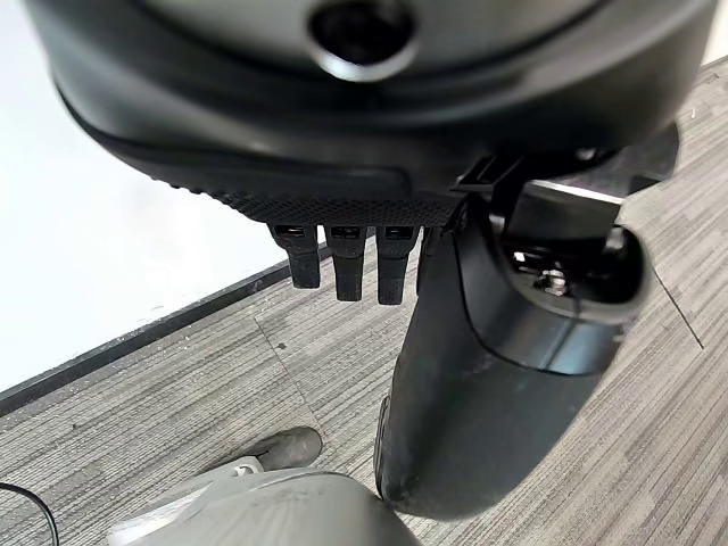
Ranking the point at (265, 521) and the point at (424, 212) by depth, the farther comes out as the point at (265, 521).
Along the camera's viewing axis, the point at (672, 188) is 948 mm out.
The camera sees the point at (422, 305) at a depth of 73 mm.
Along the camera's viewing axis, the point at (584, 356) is 56 mm out.
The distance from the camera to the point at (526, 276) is 56 mm.
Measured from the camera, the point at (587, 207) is 52 mm away.
